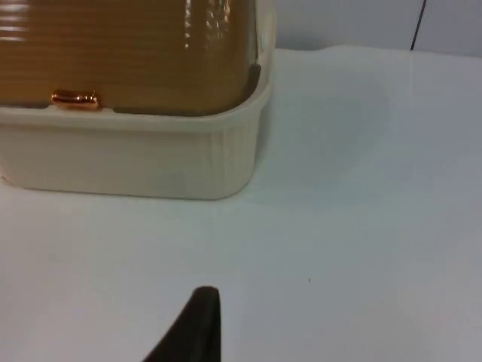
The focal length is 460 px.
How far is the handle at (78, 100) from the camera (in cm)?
40.4
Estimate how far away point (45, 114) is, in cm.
41.8
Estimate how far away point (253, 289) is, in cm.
44.6
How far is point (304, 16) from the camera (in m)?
0.718
